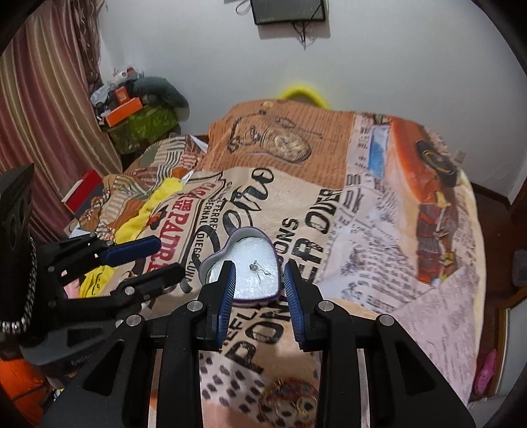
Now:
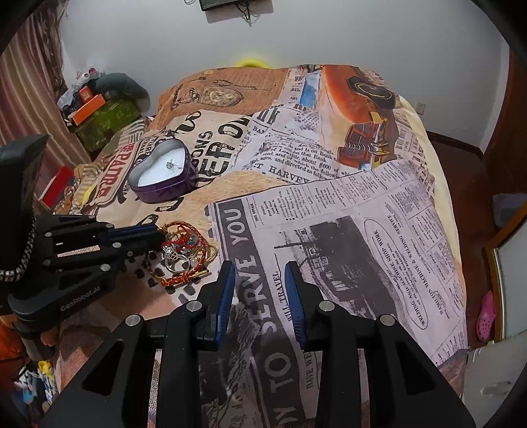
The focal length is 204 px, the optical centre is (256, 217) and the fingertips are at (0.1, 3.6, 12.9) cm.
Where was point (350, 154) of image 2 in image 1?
[426, 267]
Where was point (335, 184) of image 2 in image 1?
[411, 308]
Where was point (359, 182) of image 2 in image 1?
[428, 302]
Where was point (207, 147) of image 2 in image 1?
[292, 242]
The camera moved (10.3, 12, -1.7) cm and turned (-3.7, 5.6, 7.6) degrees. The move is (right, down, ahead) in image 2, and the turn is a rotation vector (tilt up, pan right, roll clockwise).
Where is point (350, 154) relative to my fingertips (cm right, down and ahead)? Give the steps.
Same point in image 1: (426, 267)
Lens distortion: too large to triangulate
Depth by eye: about 26.8 cm
Right of the camera: about 13.9 cm
Down from the camera: about -9.4 cm
Offset = (right, down, depth) - fingertips = (13.9, -9.4, 26.8) - (0.1, 3.6, 12.9) = (13.8, -13.0, 13.9) cm
Between the fingers? no
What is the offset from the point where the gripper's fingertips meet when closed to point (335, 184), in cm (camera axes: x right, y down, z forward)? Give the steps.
Same point in image 1: (411, 308)
Lens distortion: too large to triangulate
Depth by eye: about 23.5 cm
Right of the camera: about 9.6 cm
Down from the camera: about -4.1 cm
Offset = (right, down, depth) - fingertips = (9.6, -4.1, 23.5) - (0.1, 3.6, 12.9) = (9.5, -7.7, 10.6) cm
Between the fingers? no
